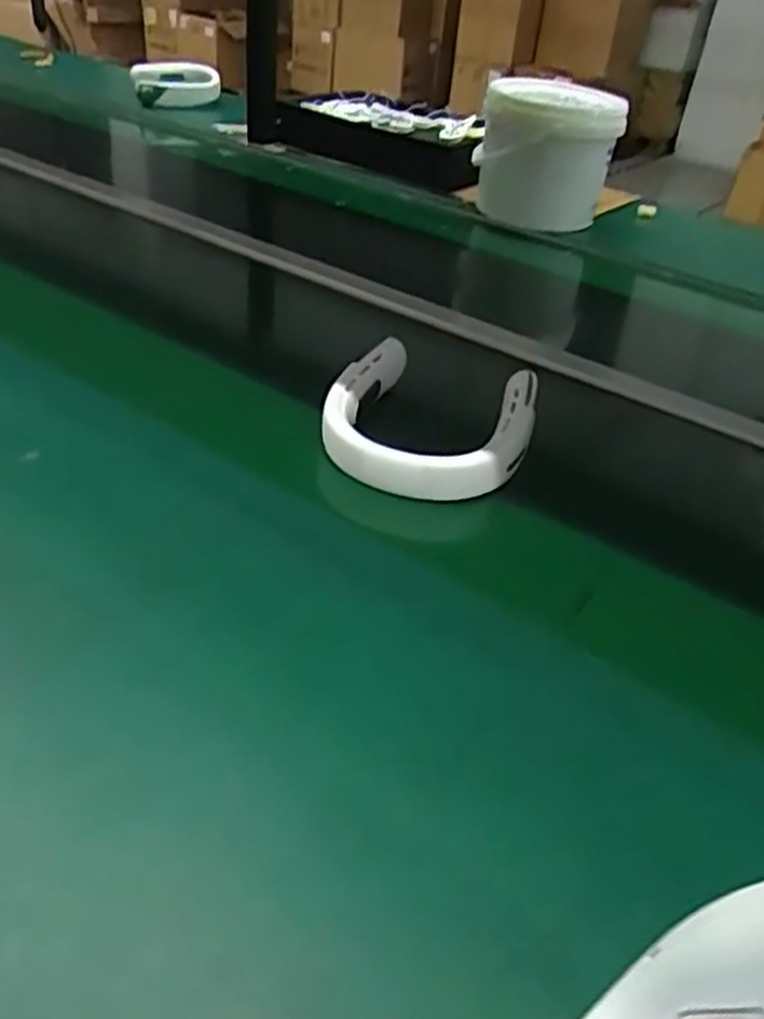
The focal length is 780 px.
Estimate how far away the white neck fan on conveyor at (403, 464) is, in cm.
71.5
